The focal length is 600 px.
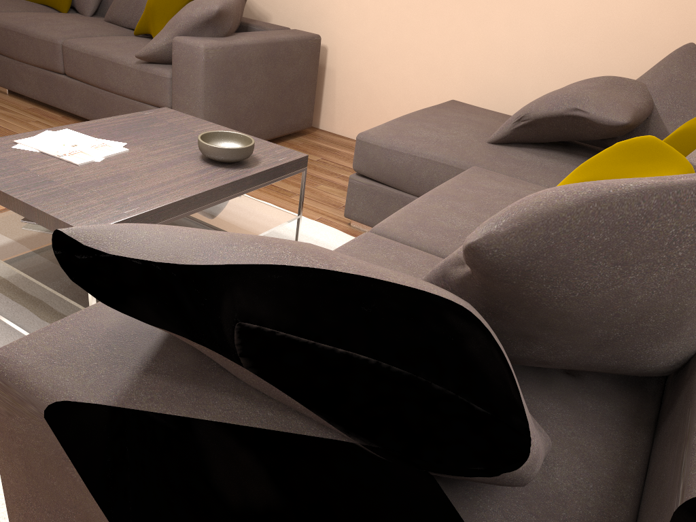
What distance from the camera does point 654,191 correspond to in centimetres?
92

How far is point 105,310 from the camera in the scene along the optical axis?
3.51 feet

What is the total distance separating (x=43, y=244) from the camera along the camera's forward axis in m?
2.20

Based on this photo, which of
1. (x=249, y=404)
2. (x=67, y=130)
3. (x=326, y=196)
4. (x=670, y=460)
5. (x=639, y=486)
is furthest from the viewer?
(x=326, y=196)

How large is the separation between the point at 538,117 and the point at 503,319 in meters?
1.99

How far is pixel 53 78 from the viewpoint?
14.0 feet

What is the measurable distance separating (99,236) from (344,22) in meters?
4.05

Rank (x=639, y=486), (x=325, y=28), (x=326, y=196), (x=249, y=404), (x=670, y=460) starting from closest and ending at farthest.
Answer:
(x=249, y=404) → (x=670, y=460) → (x=639, y=486) → (x=326, y=196) → (x=325, y=28)

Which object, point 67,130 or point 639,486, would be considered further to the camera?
point 67,130

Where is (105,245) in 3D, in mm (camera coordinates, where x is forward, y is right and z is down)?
(879, -354, -22)

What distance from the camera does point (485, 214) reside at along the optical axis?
7.21ft

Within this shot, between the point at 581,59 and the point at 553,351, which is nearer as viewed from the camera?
the point at 553,351

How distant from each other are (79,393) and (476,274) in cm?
64

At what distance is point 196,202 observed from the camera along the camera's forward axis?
208 cm

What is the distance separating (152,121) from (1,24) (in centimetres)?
255

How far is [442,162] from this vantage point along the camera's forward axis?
289 cm

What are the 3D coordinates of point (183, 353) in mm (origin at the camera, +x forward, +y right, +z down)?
(994, -271, 152)

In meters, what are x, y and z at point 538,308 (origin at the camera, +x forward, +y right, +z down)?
(1.03, 0.32, 0.08)

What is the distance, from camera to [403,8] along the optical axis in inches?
167

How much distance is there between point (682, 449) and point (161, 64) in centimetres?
364

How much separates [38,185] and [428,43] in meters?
3.06

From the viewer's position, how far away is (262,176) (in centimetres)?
236

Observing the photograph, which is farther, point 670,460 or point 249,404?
point 670,460
